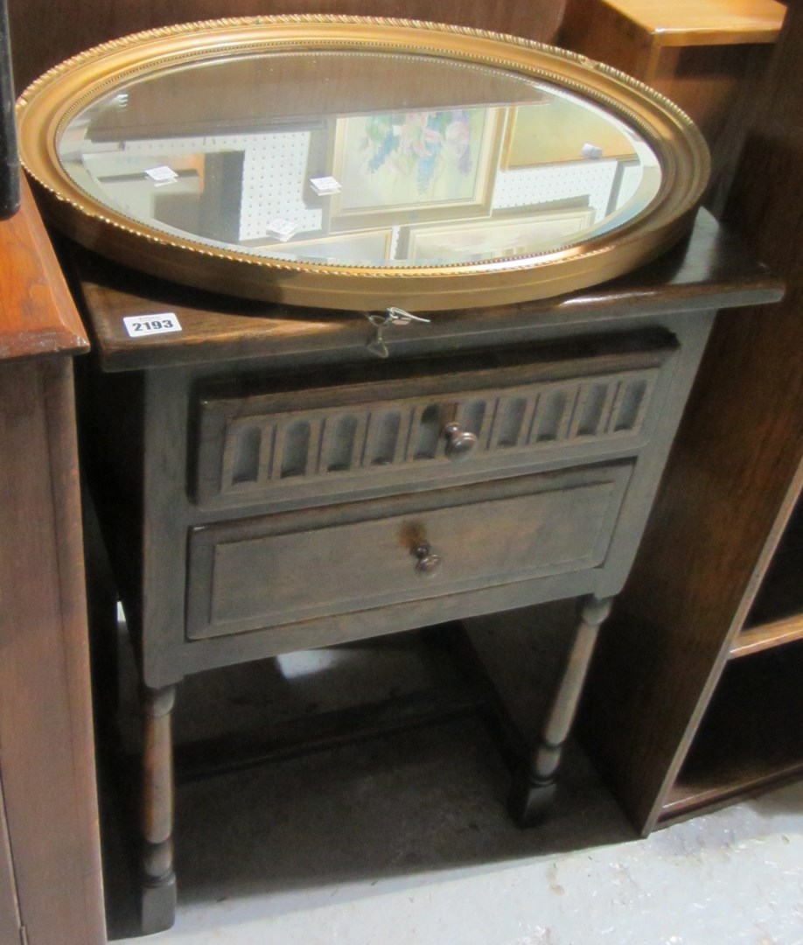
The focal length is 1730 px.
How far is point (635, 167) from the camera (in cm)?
168.1
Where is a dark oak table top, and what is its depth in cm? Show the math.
Pixel: (331, 329)
Endpoints: (94, 329), (779, 283)
Apparent span = √((779 − 94)² + (329 − 283)²) = 687 px
Actual span ≈ 58.1 cm
Distance = focal length × actual span / apparent span = 1730 × 58.1 / 687 = 146.3 cm
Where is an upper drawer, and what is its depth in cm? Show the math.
Pixel: (425, 420)
Endpoints: (199, 458), (659, 381)
Apparent span = √((659 − 199)² + (458 − 381)²) = 466 px
Actual span ≈ 42.3 cm
Distance = focal length × actual span / apparent span = 1730 × 42.3 / 466 = 157.0 cm
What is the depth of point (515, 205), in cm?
161.8
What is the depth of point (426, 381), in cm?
153.3
